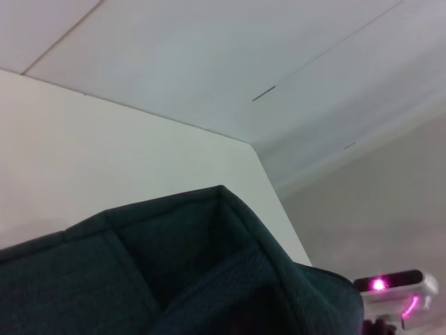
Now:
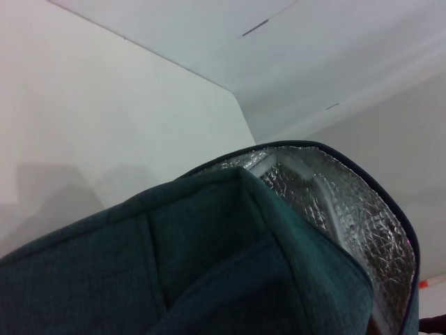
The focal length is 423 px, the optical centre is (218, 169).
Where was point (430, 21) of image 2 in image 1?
[431, 69]
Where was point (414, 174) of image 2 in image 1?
[436, 207]
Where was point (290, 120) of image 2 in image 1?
[308, 161]
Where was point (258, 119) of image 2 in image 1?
[276, 163]
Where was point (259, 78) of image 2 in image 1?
[273, 130]
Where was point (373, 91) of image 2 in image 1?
[387, 130]
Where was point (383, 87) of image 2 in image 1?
[396, 126]
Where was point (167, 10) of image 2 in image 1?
[187, 89]
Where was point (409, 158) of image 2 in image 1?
[429, 192]
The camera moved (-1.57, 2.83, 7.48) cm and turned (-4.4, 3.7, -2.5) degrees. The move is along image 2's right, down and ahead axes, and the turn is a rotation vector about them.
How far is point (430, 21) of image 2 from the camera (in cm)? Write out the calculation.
Match in image 1: (431, 69)
Lens distortion: small
Corrected for the turn = (431, 69) rotated by (4.4, -3.7, 2.5) degrees = (406, 46)
Parallax in y = 46 − 21 = 25 px
Pixels from centre = 46 − 169 = -123 px
Depth = (focal length × move down − pixels from centre × move ahead) ÷ parallax = (423 × 2.83 − (-123) × 7.48) ÷ 25 = (1197.09 − (-920.04)) ÷ 25 = 2117.13 ÷ 25 = 84.7 cm
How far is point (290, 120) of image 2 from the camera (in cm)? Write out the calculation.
Match in image 1: (308, 161)
Lens distortion: small
Corrected for the turn = (308, 161) rotated by (4.4, -3.7, 2.5) degrees = (281, 132)
Parallax in y = 132 − 120 = 12 px
Pixels from centre = 132 − 169 = -37 px
Depth = (focal length × move down − pixels from centre × move ahead) ÷ parallax = (423 × 2.83 − (-37) × 7.48) ÷ 12 = (1197.09 − (-276.76)) ÷ 12 = 1473.85 ÷ 12 = 122.8 cm
